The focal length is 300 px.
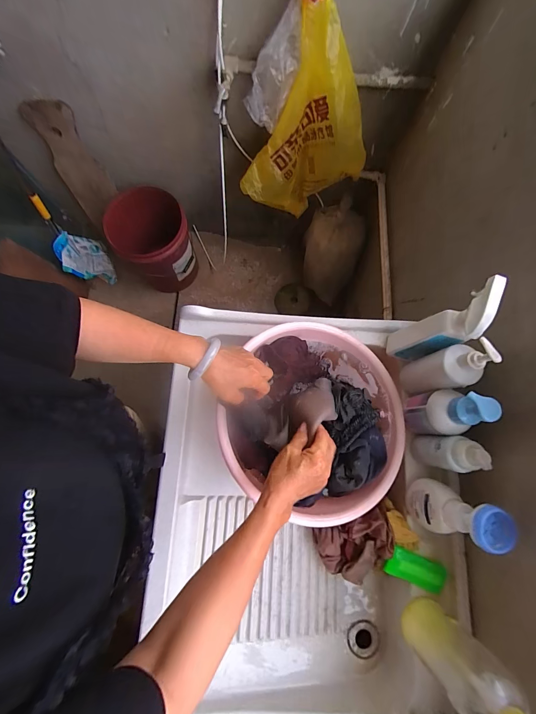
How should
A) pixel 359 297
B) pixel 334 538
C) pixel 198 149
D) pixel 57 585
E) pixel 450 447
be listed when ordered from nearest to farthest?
pixel 57 585
pixel 450 447
pixel 334 538
pixel 198 149
pixel 359 297

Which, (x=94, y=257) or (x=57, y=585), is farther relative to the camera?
(x=94, y=257)

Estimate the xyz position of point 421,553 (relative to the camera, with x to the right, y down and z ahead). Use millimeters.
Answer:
(289, 371, 573)

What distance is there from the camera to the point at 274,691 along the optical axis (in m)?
0.582

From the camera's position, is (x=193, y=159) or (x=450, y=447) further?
(x=193, y=159)

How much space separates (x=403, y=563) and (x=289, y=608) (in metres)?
0.248

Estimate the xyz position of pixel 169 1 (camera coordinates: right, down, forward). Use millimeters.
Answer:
(-234, -850, 726)

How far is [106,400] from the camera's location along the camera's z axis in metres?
0.343

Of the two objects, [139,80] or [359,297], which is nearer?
[139,80]

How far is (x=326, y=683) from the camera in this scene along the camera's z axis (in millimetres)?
597

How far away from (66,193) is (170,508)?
1.412 meters

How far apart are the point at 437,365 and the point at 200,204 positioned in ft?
4.208

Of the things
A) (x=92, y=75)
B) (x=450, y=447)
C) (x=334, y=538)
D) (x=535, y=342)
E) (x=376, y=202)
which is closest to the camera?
(x=535, y=342)

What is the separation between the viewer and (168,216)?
1155 millimetres

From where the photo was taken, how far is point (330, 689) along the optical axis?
1.928 feet

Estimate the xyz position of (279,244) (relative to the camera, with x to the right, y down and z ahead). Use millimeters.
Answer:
(61, -590, 1597)

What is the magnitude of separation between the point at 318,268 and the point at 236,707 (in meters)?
1.359

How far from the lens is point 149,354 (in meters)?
0.411

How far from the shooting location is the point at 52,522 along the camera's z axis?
25.8cm

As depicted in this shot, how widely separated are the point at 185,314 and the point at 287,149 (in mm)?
639

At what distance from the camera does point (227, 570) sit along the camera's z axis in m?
0.351

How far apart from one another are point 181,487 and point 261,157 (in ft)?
3.207

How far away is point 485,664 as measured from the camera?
406mm
